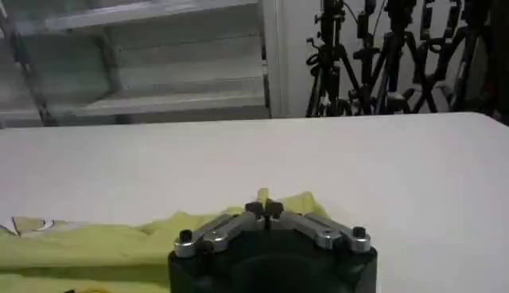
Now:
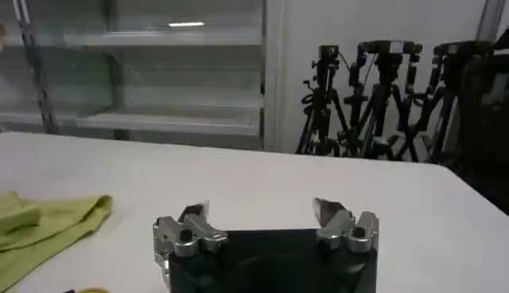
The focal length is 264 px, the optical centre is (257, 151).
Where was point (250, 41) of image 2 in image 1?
[246, 0]
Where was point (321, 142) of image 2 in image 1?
[332, 104]
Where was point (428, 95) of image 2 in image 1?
[446, 40]
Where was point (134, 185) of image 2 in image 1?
[139, 171]
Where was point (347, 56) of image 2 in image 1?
[353, 5]
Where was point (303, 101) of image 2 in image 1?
[308, 62]
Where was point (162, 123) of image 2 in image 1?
[163, 103]
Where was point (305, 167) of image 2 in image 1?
[323, 131]
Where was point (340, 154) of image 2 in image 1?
[353, 115]
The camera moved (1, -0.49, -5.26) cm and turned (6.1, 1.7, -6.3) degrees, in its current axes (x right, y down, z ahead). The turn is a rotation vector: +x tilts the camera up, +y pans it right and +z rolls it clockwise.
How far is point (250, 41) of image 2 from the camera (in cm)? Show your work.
In image 1: (246, 0)
Lens distortion: small
With the camera's turn undone = (246, 0) rotated by (-6.1, -1.7, 6.3) degrees = (253, 34)
Parallax in y = 34 − 41 = -7 px, too small to triangulate
Depth ≈ 102.3 cm
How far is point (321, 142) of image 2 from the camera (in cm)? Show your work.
In image 1: (332, 104)
Lens distortion: small
With the camera's turn undone = (332, 104) rotated by (-6.1, -1.7, 6.3) degrees = (326, 141)
Parallax in x = 326 − 321 = 5 px, too small to triangulate
Depth ≈ 111.0 cm
